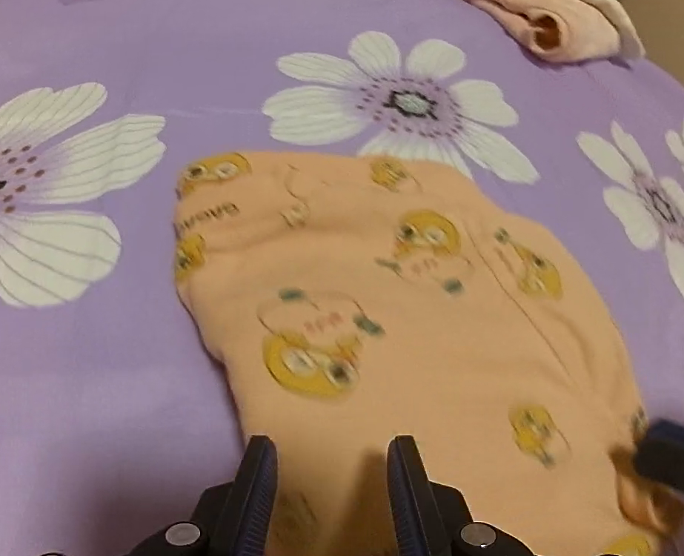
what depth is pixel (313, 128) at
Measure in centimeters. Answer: 30.2 centimetres
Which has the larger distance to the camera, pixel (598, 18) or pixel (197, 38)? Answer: pixel (598, 18)
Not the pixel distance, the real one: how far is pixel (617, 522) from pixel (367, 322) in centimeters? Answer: 12.8 centimetres
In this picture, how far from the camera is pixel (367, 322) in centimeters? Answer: 16.8 centimetres
